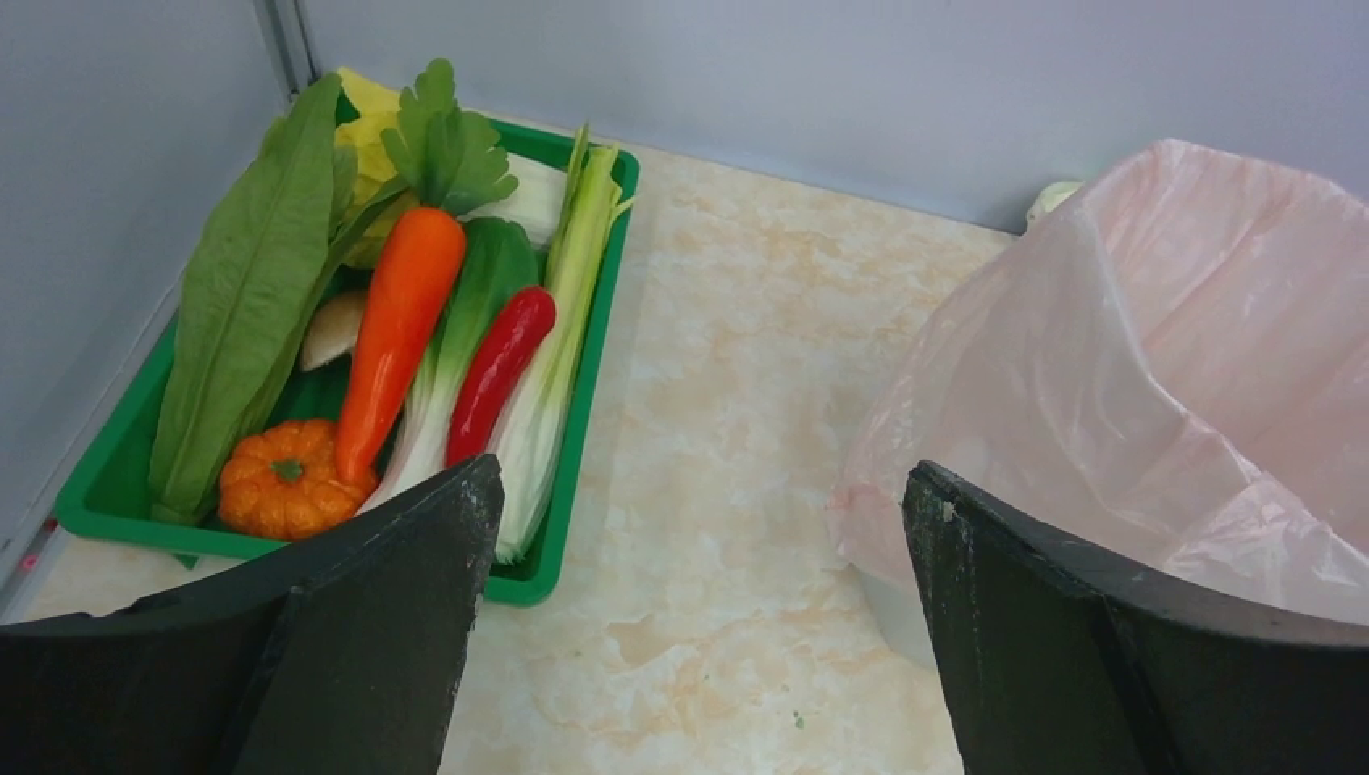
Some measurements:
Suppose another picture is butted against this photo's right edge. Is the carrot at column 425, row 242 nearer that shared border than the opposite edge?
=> No.
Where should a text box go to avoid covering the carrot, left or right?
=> Right.
